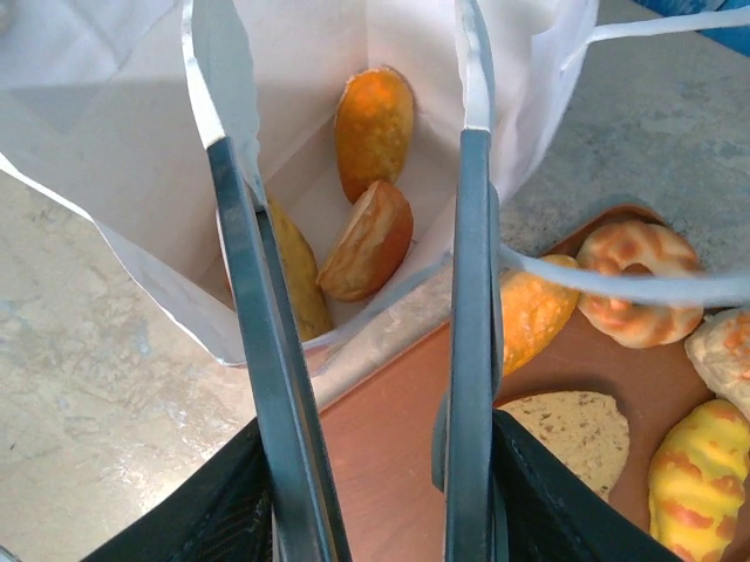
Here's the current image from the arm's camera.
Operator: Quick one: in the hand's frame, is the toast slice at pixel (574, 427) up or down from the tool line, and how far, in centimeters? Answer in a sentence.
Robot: The up/down offset of the toast slice at pixel (574, 427) from the tool axis, in the gripper frame, is 18 cm down.
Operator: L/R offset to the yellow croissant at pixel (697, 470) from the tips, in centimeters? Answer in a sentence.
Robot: The sideways correction needed to align the end effector with the yellow croissant at pixel (697, 470) is 22 cm to the right.
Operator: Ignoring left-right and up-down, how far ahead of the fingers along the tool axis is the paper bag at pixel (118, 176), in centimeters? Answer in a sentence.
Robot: Ignoring sideways offset, the paper bag at pixel (118, 176) is ahead of the fingertips along the gripper's pointing direction by 13 cm.
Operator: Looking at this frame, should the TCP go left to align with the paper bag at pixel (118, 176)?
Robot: Yes
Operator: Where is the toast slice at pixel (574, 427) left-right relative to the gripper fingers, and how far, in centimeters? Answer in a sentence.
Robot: The off-center distance of the toast slice at pixel (574, 427) from the gripper centerline is 14 cm to the right.
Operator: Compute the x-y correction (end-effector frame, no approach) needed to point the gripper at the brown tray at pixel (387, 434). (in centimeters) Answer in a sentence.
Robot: Centering the claw on the brown tray at pixel (387, 434) means moving it 1 cm to the right and 20 cm down.
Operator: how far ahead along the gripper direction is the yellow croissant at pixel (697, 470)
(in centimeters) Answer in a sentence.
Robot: Projected onto the approach axis, the distance from the fingertips to the yellow croissant at pixel (697, 470) comes to 15 cm.
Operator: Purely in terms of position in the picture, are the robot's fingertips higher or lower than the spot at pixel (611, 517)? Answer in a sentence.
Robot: The robot's fingertips are higher in the picture.
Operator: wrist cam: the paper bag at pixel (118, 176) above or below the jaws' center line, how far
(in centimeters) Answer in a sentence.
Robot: In the tool frame, the paper bag at pixel (118, 176)'s up/down displacement from the approach line is 2 cm up.
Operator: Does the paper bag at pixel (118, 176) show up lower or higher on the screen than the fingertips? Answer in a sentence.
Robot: In the camera image, the paper bag at pixel (118, 176) appears higher than the fingertips.
